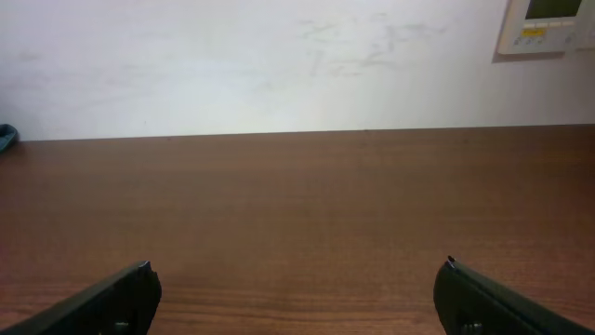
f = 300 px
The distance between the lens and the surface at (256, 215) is 39.4 cm.
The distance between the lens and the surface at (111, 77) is 58.4 cm.
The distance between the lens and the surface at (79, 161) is 55.7 cm.
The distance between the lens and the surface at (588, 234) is 33.6 cm.
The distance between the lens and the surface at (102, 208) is 42.3 cm.
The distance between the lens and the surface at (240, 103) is 60.2 cm.
